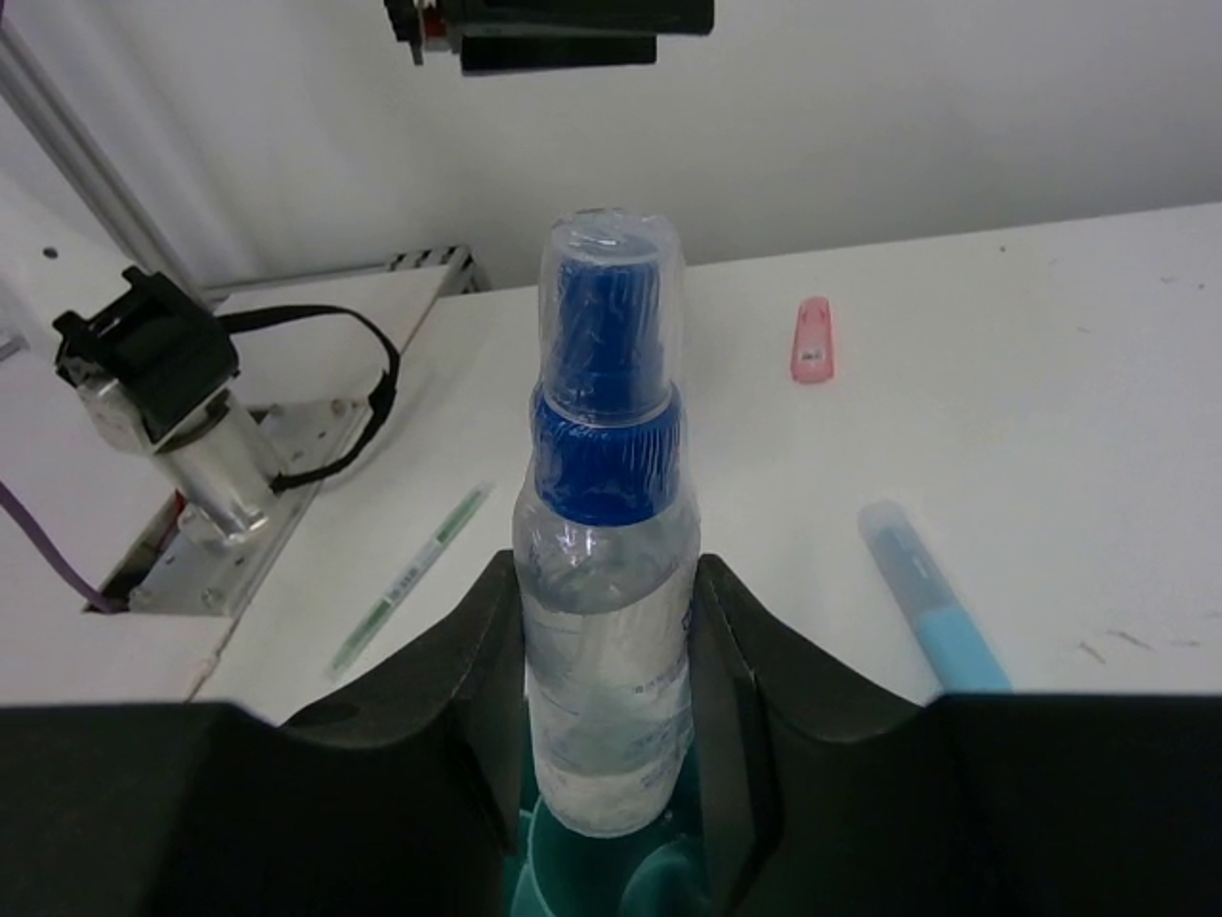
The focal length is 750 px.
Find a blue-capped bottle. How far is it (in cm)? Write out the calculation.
Position in the image: (604, 516)
Edges: (514, 523), (697, 523)
Apparent span = 697 - 514 = 183 px
Physical span ≈ 3.0 cm
Distance = focal length · physical span / apparent span = 750 · 3.0 / 183 = 12.3 cm
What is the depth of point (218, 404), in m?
0.48
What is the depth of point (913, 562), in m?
0.36
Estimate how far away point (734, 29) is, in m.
0.58
